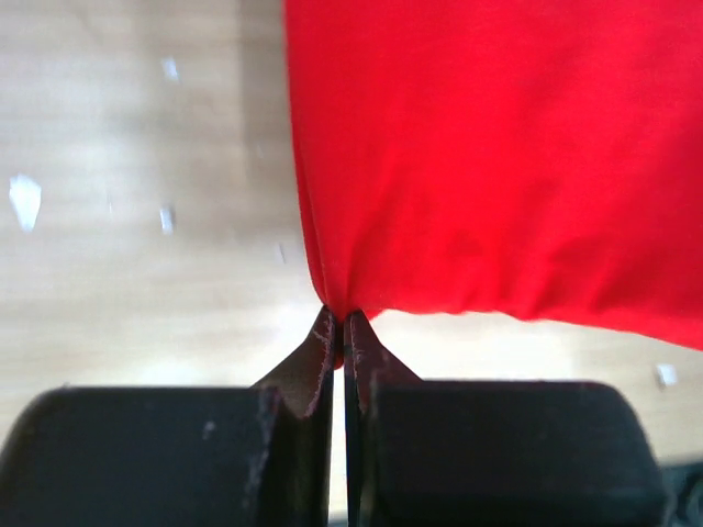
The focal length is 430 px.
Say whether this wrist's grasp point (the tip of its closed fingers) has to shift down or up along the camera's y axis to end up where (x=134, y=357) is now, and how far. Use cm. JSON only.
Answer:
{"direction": "down", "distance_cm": 2.2}

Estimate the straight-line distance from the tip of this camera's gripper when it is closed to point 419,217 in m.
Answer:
0.054

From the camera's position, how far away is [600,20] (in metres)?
0.148

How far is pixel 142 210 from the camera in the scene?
6.21 inches

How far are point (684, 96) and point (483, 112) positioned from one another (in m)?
0.082

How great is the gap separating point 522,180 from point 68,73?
0.544ft

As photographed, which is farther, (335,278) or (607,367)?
(607,367)

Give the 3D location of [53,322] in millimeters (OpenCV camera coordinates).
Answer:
(-122, 23, 173)

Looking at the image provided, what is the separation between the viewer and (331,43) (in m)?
0.140

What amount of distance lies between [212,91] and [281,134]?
0.087ft

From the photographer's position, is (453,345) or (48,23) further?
(453,345)

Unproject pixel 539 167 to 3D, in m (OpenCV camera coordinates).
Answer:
(0.076, -0.040, 0.174)

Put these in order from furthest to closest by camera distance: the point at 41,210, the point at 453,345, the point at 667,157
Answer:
the point at 453,345
the point at 667,157
the point at 41,210

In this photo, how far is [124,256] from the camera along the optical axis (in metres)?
0.165

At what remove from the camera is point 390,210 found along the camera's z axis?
169mm

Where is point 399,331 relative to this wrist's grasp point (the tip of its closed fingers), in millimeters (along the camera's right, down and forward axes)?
(26, 13, 59)

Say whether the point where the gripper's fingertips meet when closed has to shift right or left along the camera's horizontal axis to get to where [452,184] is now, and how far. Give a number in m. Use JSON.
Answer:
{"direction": "right", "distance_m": 0.043}

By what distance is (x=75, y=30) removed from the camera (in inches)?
5.05

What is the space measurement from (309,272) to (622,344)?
0.188 m

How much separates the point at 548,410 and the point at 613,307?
0.693ft

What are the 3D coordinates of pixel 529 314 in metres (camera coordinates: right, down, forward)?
(0.087, 0.024, 0.212)

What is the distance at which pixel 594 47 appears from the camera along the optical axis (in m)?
0.153

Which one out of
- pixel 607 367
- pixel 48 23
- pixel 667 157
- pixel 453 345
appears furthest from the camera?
pixel 607 367

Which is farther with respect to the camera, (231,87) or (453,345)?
(453,345)

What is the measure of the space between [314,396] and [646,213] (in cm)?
18.7

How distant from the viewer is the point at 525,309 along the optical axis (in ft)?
0.682

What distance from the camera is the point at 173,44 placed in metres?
0.135
